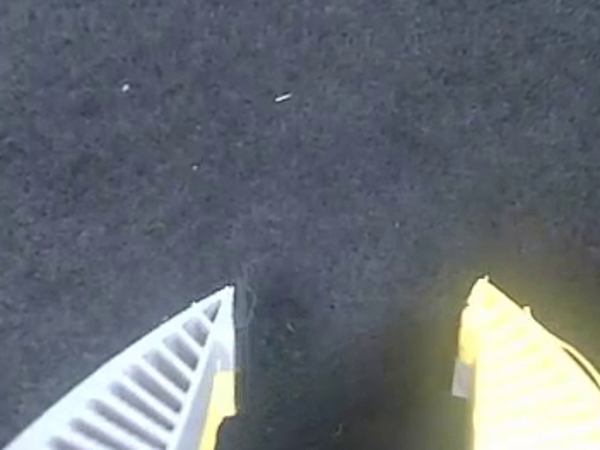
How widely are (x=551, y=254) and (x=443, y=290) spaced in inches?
0.85

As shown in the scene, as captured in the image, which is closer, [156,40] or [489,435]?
[489,435]

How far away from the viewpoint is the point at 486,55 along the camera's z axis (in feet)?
0.45

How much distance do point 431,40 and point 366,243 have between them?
0.04 metres

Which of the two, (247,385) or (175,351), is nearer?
(175,351)

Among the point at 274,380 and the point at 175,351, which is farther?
the point at 274,380

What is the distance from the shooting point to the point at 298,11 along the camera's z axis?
0.432 ft

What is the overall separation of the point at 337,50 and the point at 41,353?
7.4 cm

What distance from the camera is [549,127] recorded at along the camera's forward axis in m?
0.14

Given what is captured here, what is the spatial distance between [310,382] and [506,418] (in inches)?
2.14

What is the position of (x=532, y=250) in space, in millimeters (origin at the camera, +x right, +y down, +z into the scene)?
(44, 5, 145)

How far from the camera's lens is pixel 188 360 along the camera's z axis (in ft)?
0.36

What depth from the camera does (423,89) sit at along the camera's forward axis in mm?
136

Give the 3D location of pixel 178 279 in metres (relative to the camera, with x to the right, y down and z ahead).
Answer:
(-0.021, 0.010, 0.139)

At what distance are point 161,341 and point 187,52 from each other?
50 mm

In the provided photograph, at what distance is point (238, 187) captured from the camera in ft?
0.45

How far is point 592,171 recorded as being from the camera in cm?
14.3

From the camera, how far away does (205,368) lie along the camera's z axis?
10.7 centimetres

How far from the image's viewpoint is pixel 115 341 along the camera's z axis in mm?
139

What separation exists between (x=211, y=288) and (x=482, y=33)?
0.217ft

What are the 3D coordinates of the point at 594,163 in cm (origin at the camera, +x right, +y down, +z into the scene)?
(5.4, -1.1, 14.3)
